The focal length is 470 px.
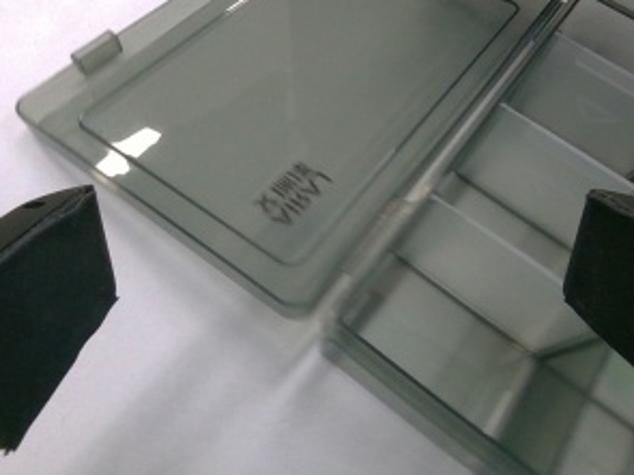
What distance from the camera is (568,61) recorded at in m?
0.184

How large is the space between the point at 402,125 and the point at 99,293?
150 millimetres

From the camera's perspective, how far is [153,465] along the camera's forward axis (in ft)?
0.439

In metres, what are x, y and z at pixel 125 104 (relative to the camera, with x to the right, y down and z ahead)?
(-0.077, -0.054, 0.188)

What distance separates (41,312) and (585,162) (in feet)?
0.517

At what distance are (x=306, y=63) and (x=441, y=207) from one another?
0.352ft

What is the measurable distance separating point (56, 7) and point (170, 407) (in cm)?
18.3

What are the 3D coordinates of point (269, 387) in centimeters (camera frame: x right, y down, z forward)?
(-1.5, 4.8, 14.8)

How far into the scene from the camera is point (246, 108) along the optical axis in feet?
0.639

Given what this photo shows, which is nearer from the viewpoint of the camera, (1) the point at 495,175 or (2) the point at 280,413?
(2) the point at 280,413

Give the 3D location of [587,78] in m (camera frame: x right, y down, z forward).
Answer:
(0.106, -0.062, 0.183)

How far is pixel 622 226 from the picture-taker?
7.8cm

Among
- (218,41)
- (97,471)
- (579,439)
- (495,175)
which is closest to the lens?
(97,471)

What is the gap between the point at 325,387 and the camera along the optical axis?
0.493ft

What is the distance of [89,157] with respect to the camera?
176mm

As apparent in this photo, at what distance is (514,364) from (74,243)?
144mm

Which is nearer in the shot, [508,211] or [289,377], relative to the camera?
[289,377]

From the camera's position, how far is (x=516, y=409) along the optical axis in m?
0.155

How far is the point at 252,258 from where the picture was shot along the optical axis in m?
0.166

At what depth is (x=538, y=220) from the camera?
0.182 metres

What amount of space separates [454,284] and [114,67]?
0.534ft

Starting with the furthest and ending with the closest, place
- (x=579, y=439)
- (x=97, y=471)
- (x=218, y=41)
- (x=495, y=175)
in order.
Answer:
(x=218, y=41) > (x=495, y=175) > (x=579, y=439) > (x=97, y=471)
